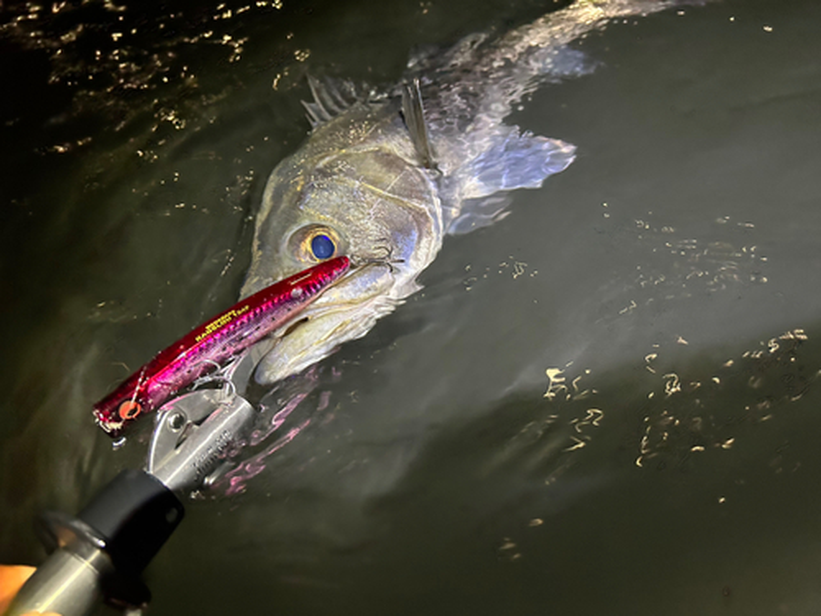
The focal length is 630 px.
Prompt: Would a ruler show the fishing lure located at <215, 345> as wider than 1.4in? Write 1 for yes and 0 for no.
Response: 0

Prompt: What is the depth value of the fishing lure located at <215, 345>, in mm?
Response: Estimated at 256mm.

